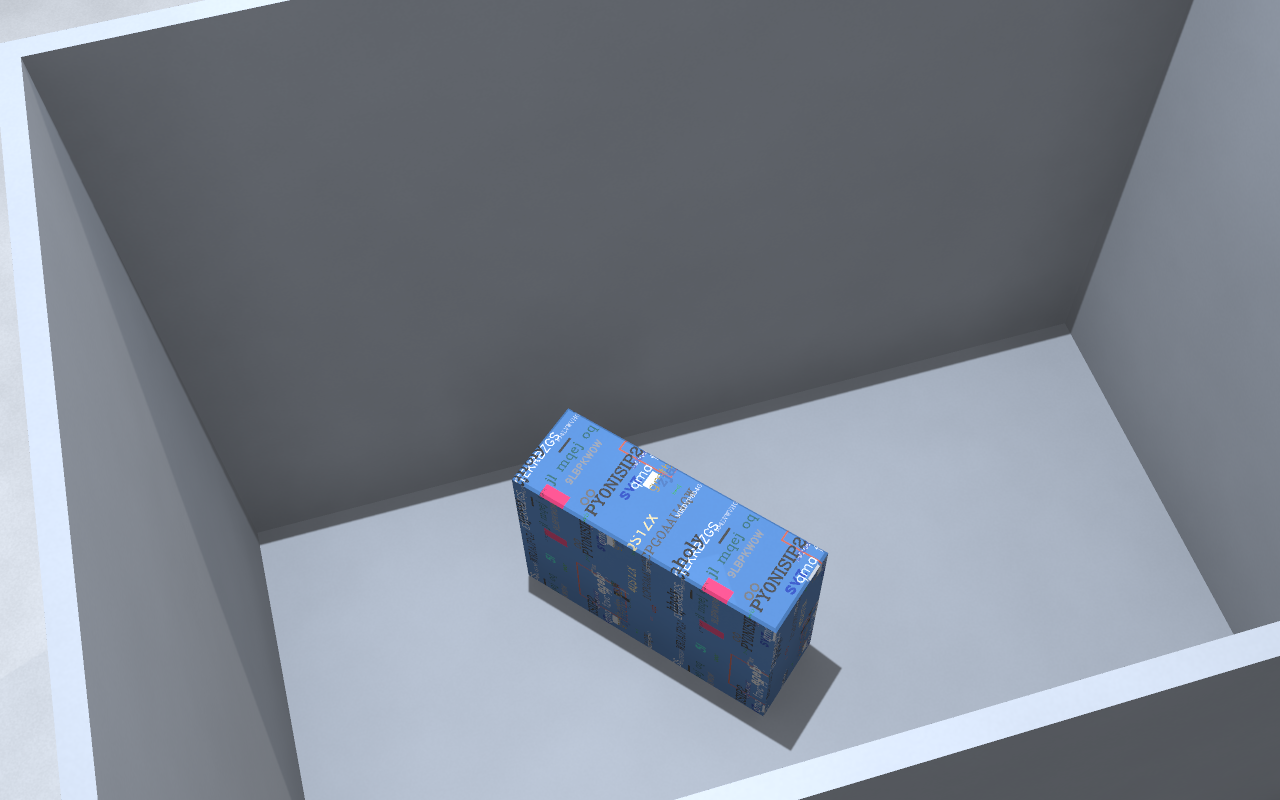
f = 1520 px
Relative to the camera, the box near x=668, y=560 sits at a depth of 42.1 cm.
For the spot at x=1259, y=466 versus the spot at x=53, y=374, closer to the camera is the spot at x=53, y=374.
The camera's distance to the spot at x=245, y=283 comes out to 39.6 cm.
